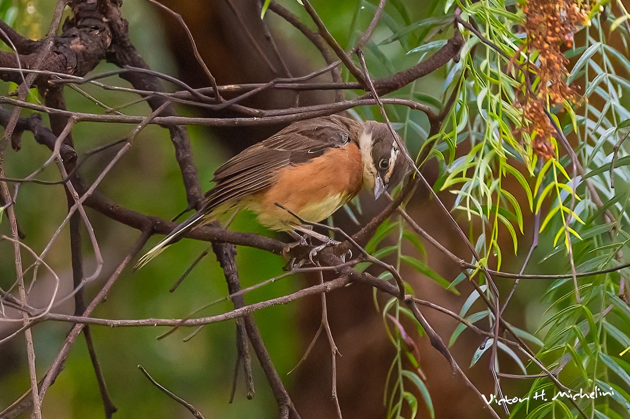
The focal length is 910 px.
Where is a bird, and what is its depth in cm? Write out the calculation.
Location: (298, 177)
Opposite edges: (134, 268), (399, 139)
Span in the image = sqrt((399 - 134)^2 + (268 - 139)^2) = 295 px
True span: about 13.6 cm
Distance = focal length * true span / span in the image = 910 * 13.6 / 295 = 42.0 cm
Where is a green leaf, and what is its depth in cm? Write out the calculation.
Location: (428, 272)
Opposite edges: (402, 255), (459, 293)
Span in the image = sqrt((459 - 402)^2 + (293 - 255)^2) = 69 px
True span: about 2.8 cm
Distance = focal length * true span / span in the image = 910 * 2.8 / 69 = 36.9 cm
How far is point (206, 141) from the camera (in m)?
0.517
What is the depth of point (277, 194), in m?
0.417
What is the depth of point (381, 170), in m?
0.416
